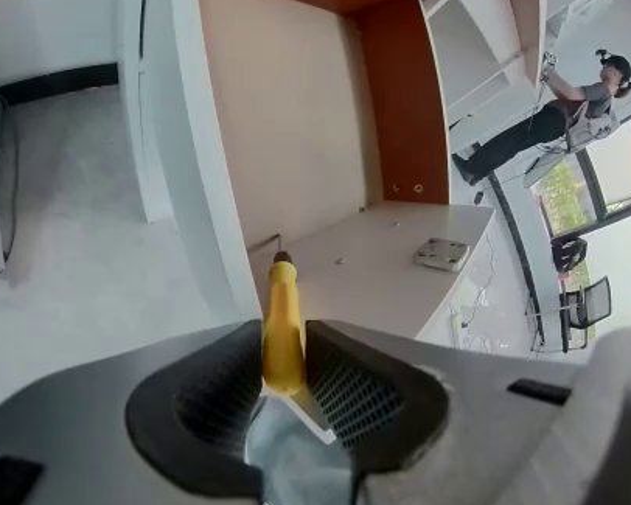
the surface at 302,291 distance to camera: 17.0 cm.
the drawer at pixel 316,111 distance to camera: 23.0 cm.
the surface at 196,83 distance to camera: 6.9 cm.
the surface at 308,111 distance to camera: 22.3 cm.
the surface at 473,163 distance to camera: 171.6 cm.
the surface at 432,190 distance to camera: 29.3 cm.
